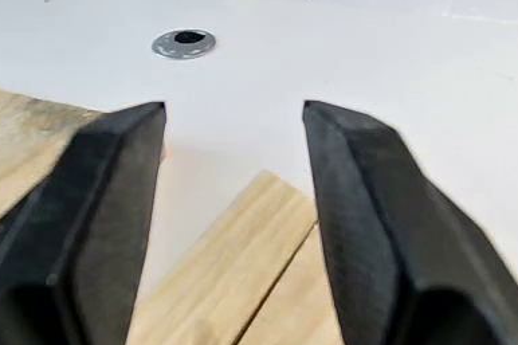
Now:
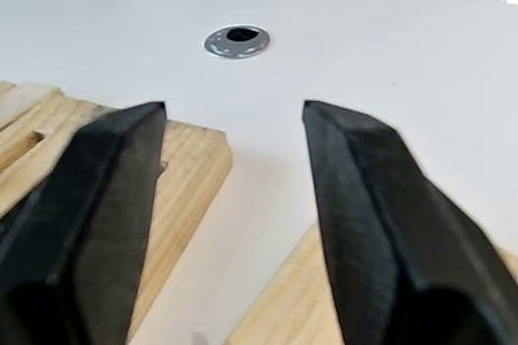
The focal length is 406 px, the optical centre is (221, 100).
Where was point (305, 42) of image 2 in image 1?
[250, 47]
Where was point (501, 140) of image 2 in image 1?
[418, 136]
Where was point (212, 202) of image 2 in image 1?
hidden
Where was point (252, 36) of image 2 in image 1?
[199, 39]
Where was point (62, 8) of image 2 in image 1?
[13, 10]
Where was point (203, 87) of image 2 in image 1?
[147, 87]
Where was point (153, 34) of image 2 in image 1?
[104, 36]
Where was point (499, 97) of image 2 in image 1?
[421, 98]
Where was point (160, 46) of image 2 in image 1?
[109, 47]
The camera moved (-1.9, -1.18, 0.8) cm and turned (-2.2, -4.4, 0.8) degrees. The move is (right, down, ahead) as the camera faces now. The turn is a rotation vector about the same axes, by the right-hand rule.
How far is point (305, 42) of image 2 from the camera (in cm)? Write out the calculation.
In image 1: (250, 47)
Lens distortion: small
Without the rotation = (250, 47) rotated by (2.2, 4.4, -0.8) degrees = (281, 30)
Parallax in x = 281 − 305 = -24 px
Pixels from centre = 281 − 221 = 60 px
Depth = (focal length × move right − pixels from centre × move ahead) ÷ parallax = (406 × (-1.9) − 60 × 0.8) ÷ (-24) = (-771.4 − 48) ÷ (-24) = -819.4 ÷ (-24) = 34.1 cm
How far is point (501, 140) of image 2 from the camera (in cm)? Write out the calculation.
In image 1: (418, 136)
Lens distortion: small
Without the rotation = (418, 136) rotated by (2.2, 4.4, -0.8) degrees = (458, 118)
Parallax in x = 458 − 501 = -43 px
Pixels from centre = 458 − 221 = 237 px
Depth = (focal length × move right − pixels from centre × move ahead) ÷ parallax = (406 × (-1.9) − 237 × 0.8) ÷ (-43) = (-771.4 − 189.6) ÷ (-43) = -961 ÷ (-43) = 22.3 cm
